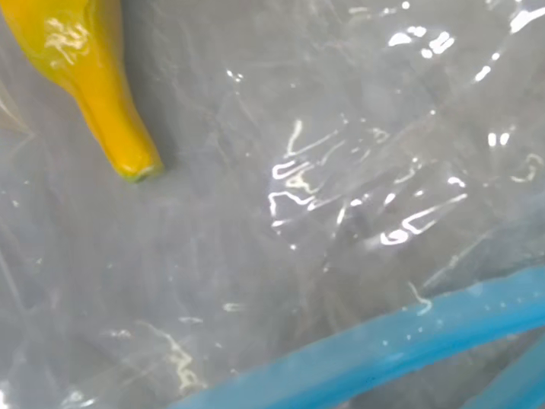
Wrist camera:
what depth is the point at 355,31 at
approx. 5.5 in
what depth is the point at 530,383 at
approx. 4.5 in
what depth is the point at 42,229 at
approx. 6.1 in
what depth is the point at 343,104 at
approx. 5.4 in
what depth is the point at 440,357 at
approx. 4.8 in
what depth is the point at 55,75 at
approx. 5.8 in
